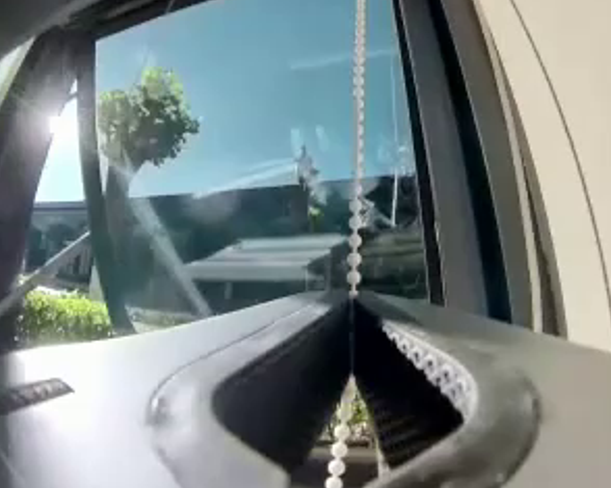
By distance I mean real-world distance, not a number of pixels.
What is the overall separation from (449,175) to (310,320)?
8.25 inches

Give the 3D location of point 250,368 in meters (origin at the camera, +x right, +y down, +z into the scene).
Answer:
(-0.012, 0.028, 0.074)

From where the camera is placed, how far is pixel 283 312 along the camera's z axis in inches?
3.94

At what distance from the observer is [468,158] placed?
0.797 ft

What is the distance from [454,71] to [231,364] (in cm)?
30.3

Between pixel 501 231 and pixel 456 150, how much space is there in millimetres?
85

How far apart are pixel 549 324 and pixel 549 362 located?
17.6 cm

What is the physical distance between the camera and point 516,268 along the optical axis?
20.5 cm

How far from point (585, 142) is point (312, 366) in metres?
0.173

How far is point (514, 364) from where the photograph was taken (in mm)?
64

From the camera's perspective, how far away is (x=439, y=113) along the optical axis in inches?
10.06

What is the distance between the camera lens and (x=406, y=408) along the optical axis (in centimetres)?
9.2

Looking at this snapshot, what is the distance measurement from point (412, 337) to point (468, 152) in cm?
22.0

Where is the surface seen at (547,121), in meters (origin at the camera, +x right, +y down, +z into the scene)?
(0.160, -0.070, 0.159)

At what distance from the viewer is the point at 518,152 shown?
20.7 cm

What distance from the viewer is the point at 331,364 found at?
0.349ft

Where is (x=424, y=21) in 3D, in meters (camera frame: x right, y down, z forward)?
(0.130, -0.238, 0.267)

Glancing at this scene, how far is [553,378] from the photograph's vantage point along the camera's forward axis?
56mm
